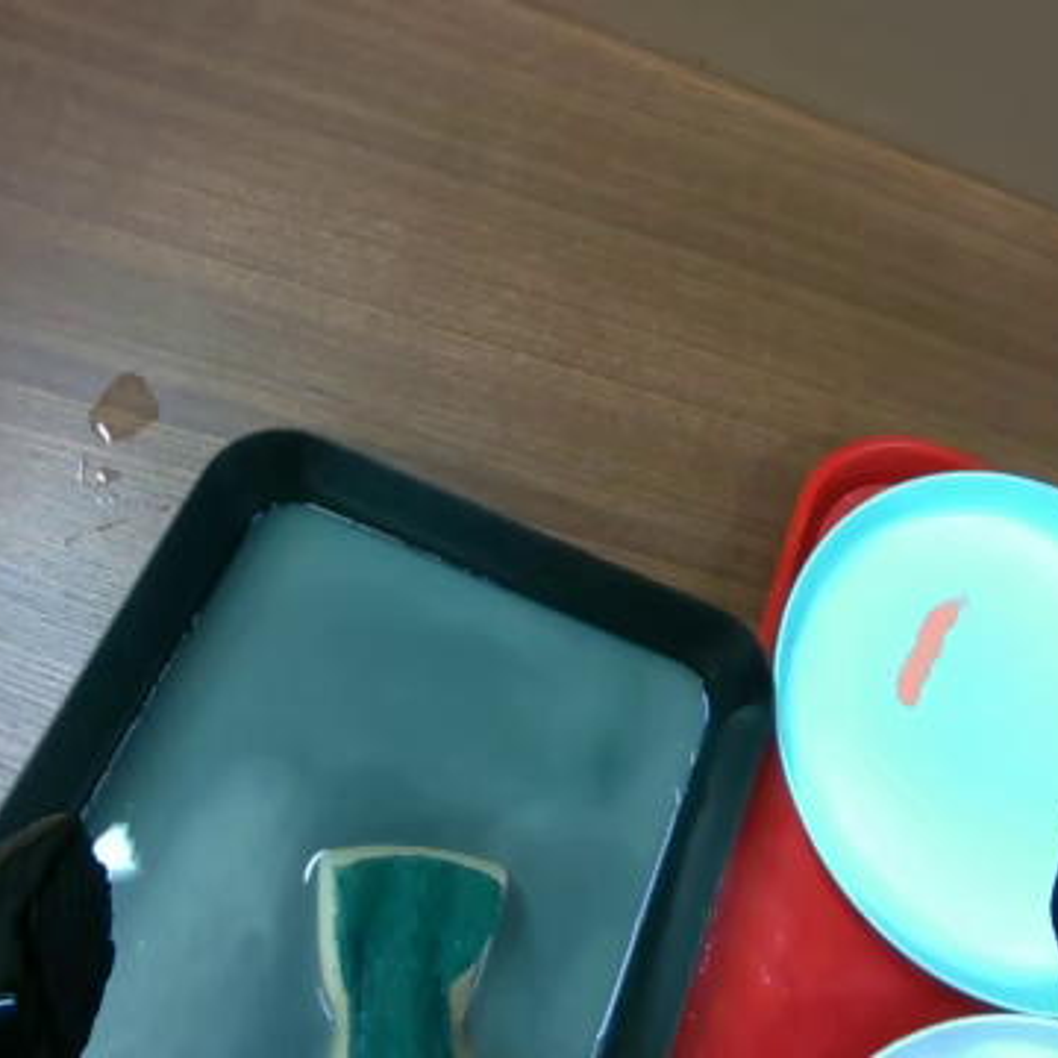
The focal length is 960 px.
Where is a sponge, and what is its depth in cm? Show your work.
Pixel: (407, 936)
Edge pixels: (321, 953), (483, 953)
Size in pixels = 483 − 321 = 162 px
Physical size ≈ 4.5 cm
Depth = focal length × physical size / size in pixels = 960 × 4.5 / 162 = 26.7 cm
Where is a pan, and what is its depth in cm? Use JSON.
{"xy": [465, 524], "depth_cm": 31.2}
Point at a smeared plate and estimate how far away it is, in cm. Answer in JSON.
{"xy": [1053, 736], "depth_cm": 34.5}
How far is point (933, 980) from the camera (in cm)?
30.8
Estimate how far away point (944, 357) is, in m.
0.41
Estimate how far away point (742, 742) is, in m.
0.31
